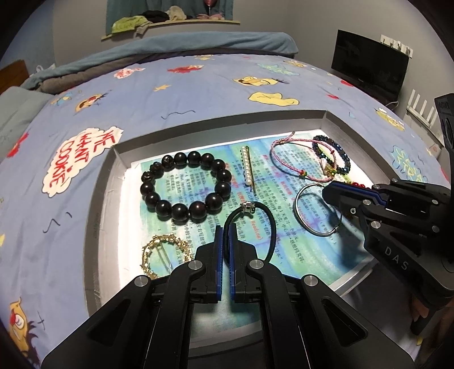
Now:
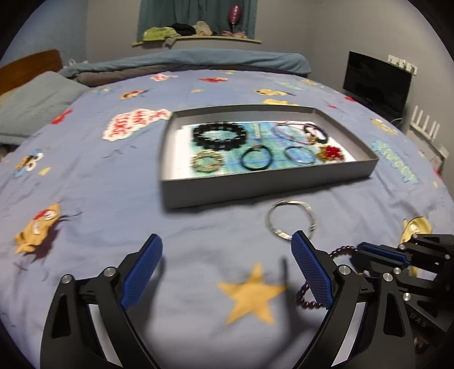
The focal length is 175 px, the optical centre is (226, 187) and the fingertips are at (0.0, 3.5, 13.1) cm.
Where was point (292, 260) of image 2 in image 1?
out of view
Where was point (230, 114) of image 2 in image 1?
[203, 134]
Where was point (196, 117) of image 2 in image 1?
[150, 146]
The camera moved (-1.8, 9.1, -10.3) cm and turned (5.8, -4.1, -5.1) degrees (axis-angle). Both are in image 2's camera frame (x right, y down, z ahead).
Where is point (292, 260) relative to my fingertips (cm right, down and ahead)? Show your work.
Match in image 1: out of view, so can't triangulate
Estimated depth ~ 12.7 cm
Right of the camera ~ 5.4 cm
Down from the camera ~ 6.0 cm
Offset = (right, down, depth) - fingertips = (5.4, 6.0, 12.7) - (0.0, 3.5, 13.1) = (5.4, 2.5, -0.4) cm
Between the fingers? no
